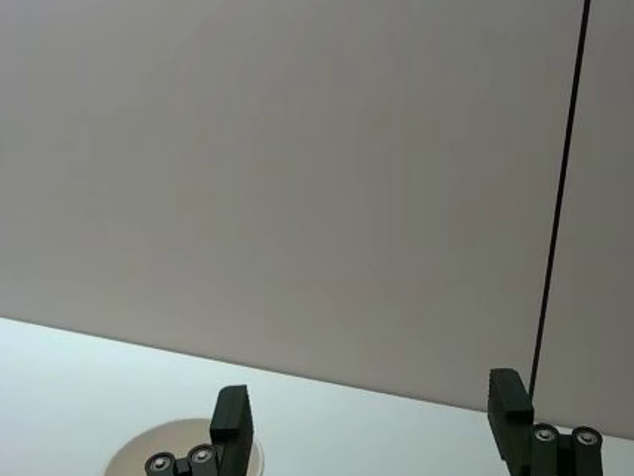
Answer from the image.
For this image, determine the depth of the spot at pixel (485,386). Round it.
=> 0.54 meters
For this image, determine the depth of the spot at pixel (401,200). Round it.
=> 0.50 meters
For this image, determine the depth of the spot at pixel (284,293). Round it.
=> 0.58 meters
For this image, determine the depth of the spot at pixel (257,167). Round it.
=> 0.54 meters
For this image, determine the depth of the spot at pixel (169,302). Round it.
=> 0.63 meters
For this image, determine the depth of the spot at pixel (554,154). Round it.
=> 0.44 meters
